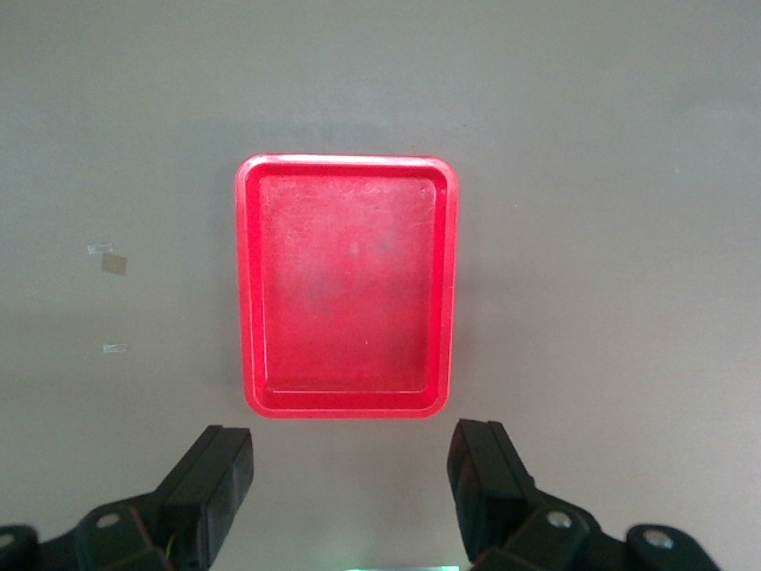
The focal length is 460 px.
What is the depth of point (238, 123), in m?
0.552
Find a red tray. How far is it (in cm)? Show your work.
Location: (345, 286)
Opposite edges: (346, 156), (346, 418)
Size in pixels = 418 − 156 = 262 px
Physical size ≈ 32.9 cm
Distance = focal length × physical size ÷ size in pixels = 460 × 32.9 ÷ 262 = 57.8 cm
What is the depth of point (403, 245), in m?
0.586
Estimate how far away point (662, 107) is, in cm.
56.5
